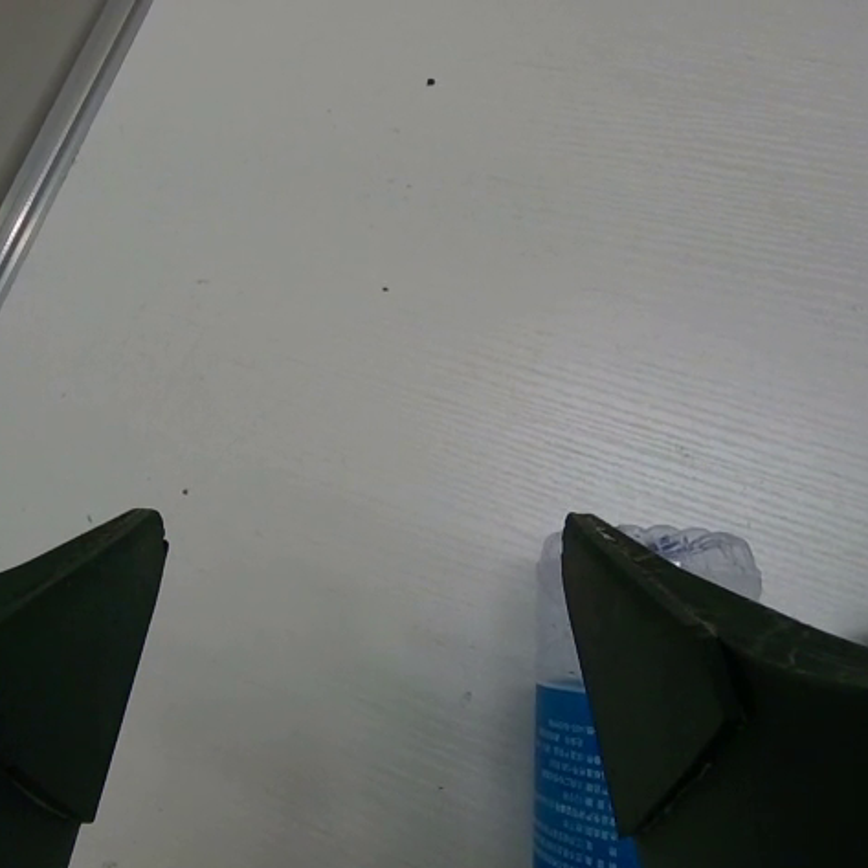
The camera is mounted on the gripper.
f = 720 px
Input: hmm, the labelled bottle... left of my hand or right?
Output: right
